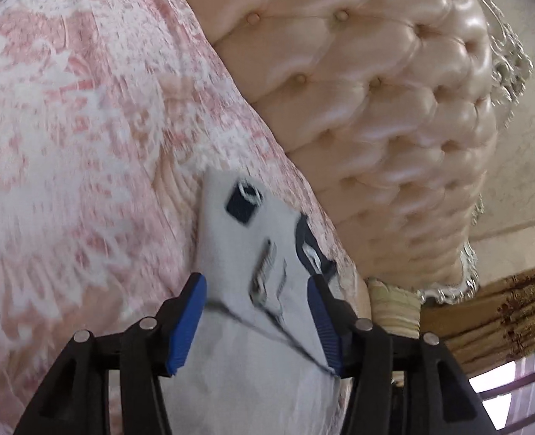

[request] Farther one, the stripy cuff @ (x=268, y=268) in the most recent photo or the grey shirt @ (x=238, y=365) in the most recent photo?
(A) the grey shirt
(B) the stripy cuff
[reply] B
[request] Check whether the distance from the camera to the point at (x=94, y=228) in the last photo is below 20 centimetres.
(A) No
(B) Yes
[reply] B
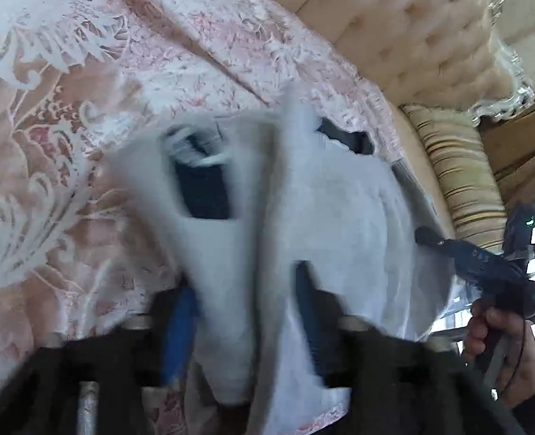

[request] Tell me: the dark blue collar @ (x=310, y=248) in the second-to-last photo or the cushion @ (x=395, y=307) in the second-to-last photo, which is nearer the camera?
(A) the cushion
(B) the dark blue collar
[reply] B
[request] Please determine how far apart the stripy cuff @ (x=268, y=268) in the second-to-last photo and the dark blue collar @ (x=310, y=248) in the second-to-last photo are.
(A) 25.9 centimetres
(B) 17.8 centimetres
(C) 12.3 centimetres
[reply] C
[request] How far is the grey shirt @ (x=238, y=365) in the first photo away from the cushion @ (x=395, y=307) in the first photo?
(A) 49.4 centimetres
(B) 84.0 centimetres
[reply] B
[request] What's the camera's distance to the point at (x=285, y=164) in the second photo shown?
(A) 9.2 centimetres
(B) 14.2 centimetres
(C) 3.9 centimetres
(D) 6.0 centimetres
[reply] B
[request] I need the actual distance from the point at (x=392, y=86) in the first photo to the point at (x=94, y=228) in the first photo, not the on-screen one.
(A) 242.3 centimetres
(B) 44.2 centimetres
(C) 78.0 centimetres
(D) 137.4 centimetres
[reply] B
